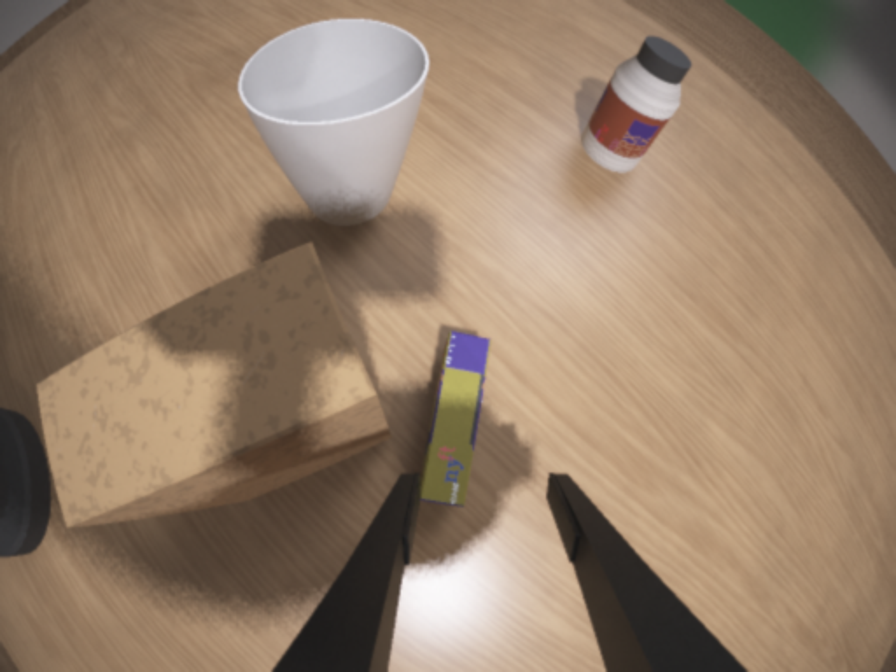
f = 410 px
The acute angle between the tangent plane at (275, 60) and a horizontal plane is 85 degrees.
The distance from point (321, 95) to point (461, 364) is 6.0 in.
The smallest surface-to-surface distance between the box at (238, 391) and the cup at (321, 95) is 2.6 in.
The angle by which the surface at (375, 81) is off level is 81 degrees.
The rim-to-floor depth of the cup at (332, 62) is 3.2 in.
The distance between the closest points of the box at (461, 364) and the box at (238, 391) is 0.6 in.
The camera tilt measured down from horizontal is 71 degrees.
